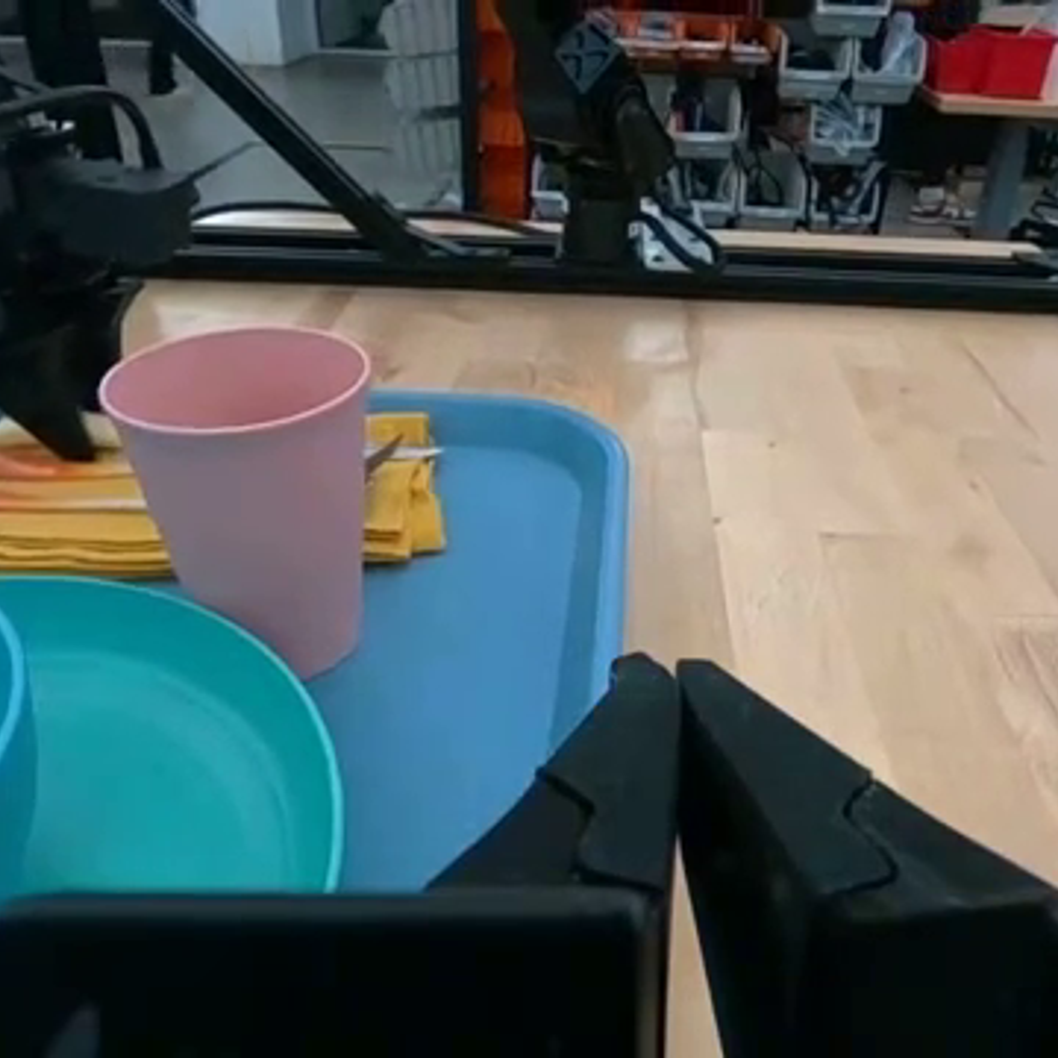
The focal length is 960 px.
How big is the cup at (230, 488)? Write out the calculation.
Actual size ≈ 10.3 cm
Endpoints: (226, 615), (236, 330)
Size in pixels = √((236 − 226)² + (615 − 330)²) = 285 px
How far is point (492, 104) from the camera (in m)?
2.553
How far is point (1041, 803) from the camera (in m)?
0.312
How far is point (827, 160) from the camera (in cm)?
211.3
